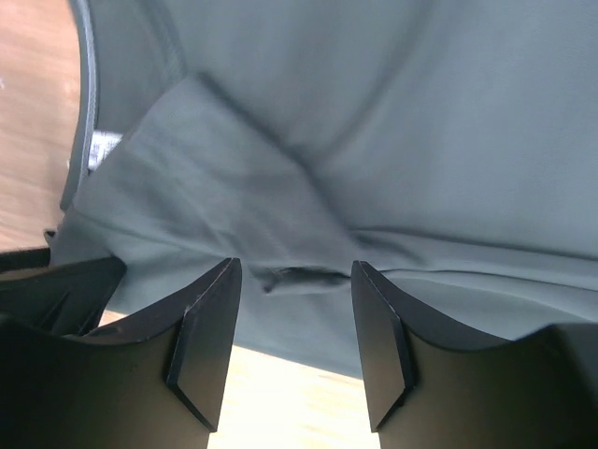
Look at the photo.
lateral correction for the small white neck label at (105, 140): left
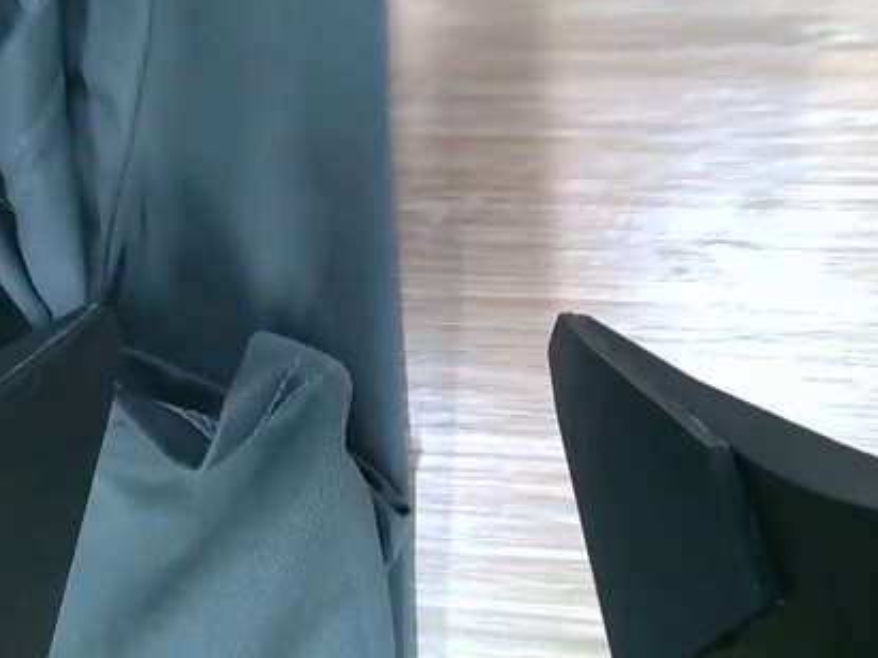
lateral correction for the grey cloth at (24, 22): left
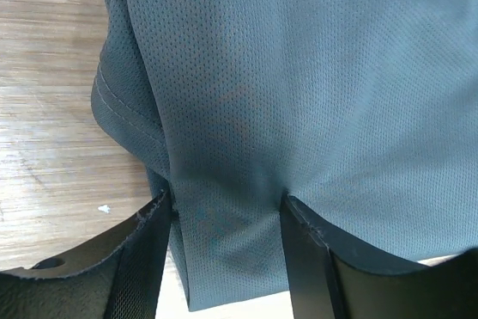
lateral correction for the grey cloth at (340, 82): right
